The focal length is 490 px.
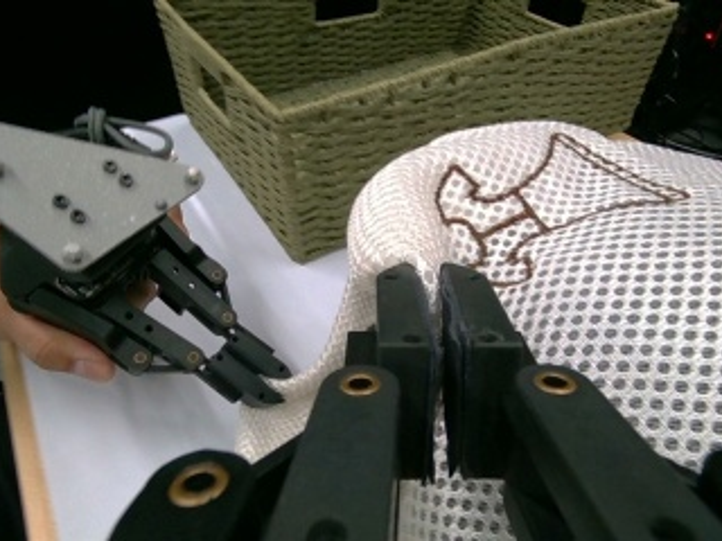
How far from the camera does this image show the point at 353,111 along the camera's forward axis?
0.985ft

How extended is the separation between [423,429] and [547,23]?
1.843 feet

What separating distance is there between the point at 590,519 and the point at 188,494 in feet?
0.141

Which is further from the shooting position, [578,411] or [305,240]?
[305,240]

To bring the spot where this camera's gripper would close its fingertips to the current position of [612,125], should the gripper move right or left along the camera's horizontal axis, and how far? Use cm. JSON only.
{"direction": "right", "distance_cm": 23.2}

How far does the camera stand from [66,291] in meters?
0.222

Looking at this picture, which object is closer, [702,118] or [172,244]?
[172,244]

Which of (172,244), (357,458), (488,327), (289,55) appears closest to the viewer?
(357,458)

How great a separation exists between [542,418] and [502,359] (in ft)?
0.048

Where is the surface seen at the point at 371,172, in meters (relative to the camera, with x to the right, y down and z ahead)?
(0.008, -0.068, 0.338)

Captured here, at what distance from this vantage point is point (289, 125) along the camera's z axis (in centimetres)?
28.4

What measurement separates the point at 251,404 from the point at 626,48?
0.410 metres

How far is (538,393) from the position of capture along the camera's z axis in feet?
0.216

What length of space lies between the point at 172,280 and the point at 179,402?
7.9 cm

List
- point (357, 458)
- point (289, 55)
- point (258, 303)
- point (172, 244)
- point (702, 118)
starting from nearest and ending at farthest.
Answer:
1. point (357, 458)
2. point (172, 244)
3. point (258, 303)
4. point (289, 55)
5. point (702, 118)

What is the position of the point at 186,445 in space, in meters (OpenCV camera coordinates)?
(-0.093, 0.093, 0.267)

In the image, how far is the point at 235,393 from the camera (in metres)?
0.244

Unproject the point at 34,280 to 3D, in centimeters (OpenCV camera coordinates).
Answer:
(-14.0, 0.4, 21.8)

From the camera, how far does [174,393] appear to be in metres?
0.289

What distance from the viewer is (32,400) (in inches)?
11.33

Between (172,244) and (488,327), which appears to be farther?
(172,244)

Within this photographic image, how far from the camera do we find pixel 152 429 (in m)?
0.273

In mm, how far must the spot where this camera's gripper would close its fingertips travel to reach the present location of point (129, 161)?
142

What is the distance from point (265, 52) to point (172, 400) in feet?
1.189

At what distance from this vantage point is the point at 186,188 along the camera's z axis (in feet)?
0.671

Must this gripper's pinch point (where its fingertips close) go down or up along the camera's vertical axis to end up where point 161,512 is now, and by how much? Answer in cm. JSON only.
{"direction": "down", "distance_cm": 1.9}

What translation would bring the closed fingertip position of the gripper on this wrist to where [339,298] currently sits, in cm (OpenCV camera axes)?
(-2.9, 1.3, 22.2)
